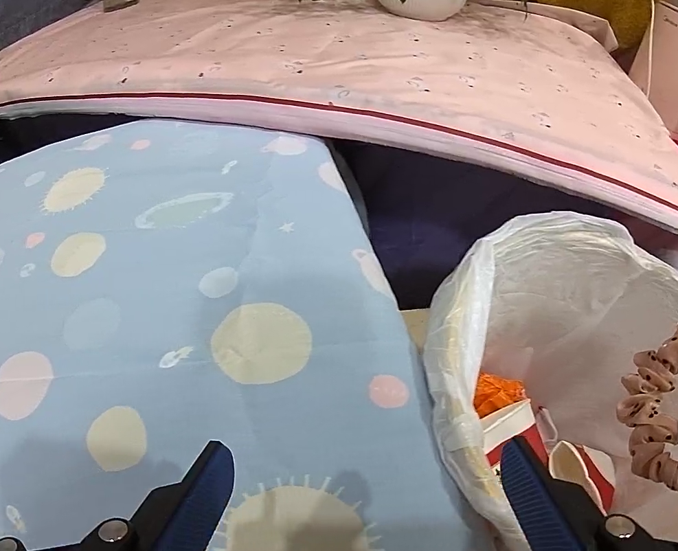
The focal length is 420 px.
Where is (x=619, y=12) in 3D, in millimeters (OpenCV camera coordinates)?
(553, -569, 599)

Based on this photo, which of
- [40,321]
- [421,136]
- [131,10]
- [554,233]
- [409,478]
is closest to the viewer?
[409,478]

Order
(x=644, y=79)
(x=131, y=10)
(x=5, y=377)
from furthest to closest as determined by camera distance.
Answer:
(x=131, y=10) > (x=644, y=79) > (x=5, y=377)

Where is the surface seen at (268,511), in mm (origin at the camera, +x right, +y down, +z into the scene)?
(-31, 98, 157)

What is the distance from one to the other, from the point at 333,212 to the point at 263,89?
15.9 centimetres

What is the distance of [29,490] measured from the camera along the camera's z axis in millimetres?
149

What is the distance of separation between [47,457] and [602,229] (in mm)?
375

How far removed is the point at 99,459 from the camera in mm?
167

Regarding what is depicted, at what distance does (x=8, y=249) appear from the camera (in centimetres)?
26.5

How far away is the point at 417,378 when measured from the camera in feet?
0.67

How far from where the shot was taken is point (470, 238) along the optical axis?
60.0cm

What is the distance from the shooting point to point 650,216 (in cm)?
30.1

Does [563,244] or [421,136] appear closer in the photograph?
[563,244]

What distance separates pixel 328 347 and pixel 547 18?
0.89 meters

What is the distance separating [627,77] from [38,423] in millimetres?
865

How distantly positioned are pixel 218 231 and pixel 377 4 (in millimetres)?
636

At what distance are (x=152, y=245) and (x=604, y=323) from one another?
35.2 cm

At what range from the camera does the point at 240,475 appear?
168 millimetres

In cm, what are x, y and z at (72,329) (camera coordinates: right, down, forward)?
(-16.1, 2.7, 21.7)

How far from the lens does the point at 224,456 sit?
0.10 meters

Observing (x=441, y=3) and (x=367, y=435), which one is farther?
(x=441, y=3)

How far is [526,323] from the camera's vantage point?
1.078 ft

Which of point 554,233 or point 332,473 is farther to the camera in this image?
point 554,233
